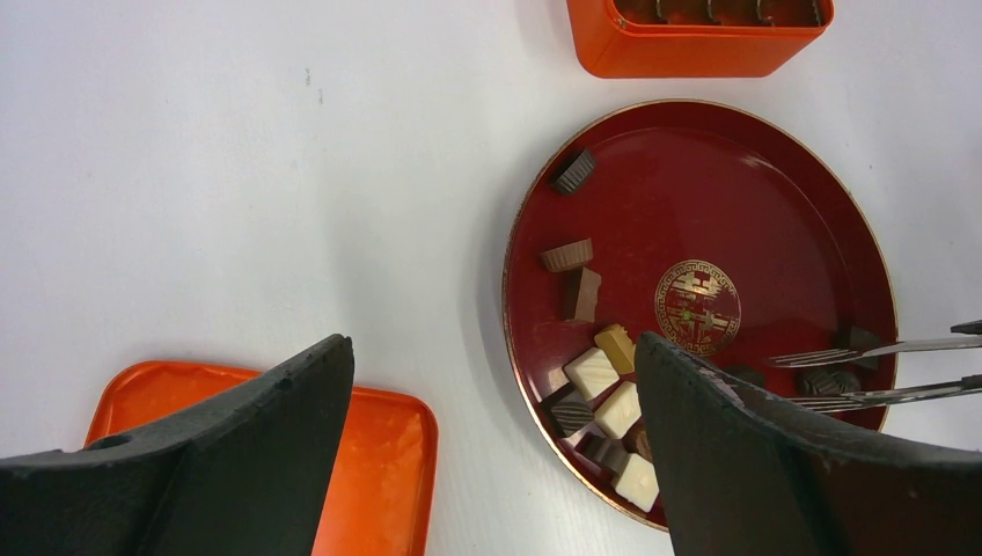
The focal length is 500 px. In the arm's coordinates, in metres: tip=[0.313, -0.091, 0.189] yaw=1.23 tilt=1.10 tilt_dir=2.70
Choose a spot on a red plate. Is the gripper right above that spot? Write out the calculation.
Red plate: pixel (710, 205)
Going straight down, the gripper lands at: (444, 366)
Error right in the image ≈ 0.199 m
Error up in the image ≈ 0.121 m
Image right, in the arm's axes = (cos(yaw), sin(yaw)) = (cos(1.23), sin(1.23)) = (0.334, 0.942)
Image up, in the arm's axes = (-sin(yaw), cos(yaw)) = (-0.942, 0.334)
Move = error right × image right + error up × image up = 0.199 × (0.334, 0.942) + 0.121 × (-0.942, 0.334) = (-0.048, 0.228) m
New position = tip + move = (0.313, -0.091) + (-0.048, 0.228) = (0.265, 0.137) m
Length of the move = √((-0.048)² + 0.228²) = 0.233 m
Lined up (within 0.02 m)? 0.233 ≥ 0.02, so no
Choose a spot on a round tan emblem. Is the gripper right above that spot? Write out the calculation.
Round tan emblem: pixel (697, 301)
Going straight down, the gripper lands at: (444, 366)
Error right in the image ≈ 0.181 m
Error up in the image ≈ 0.046 m
Image right, in the arm's axes = (cos(yaw), sin(yaw)) = (cos(1.23), sin(1.23)) = (0.334, 0.942)
Image up, in the arm's axes = (-sin(yaw), cos(yaw)) = (-0.942, 0.334)
Move = error right × image right + error up × image up = 0.181 × (0.334, 0.942) + 0.046 × (-0.942, 0.334) = (0.017, 0.186) m
New position = tip + move = (0.313, -0.091) + (0.017, 0.186) = (0.330, 0.095) m
Length of the move = √(0.017² + 0.186²) = 0.187 m
Lined up (within 0.02 m)? 0.187 ≥ 0.02, so no
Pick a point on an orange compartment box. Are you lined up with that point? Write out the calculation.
Orange compartment box: pixel (625, 49)
Going straight down, the gripper lands at: (444, 366)
Error right in the image ≈ 0.120 m
Error up in the image ≈ 0.218 m
Image right, in the arm's axes = (cos(yaw), sin(yaw)) = (cos(1.23), sin(1.23)) = (0.334, 0.942)
Image up, in the arm's axes = (-sin(yaw), cos(yaw)) = (-0.942, 0.334)
Move = error right × image right + error up × image up = 0.120 × (0.334, 0.942) + 0.218 × (-0.942, 0.334) = (-0.165, 0.186) m
New position = tip + move = (0.313, -0.091) + (-0.165, 0.186) = (0.148, 0.095) m
Length of the move = √((-0.165)² + 0.186²) = 0.249 m
Lined up (within 0.02 m)? 0.249 ≥ 0.02, so no
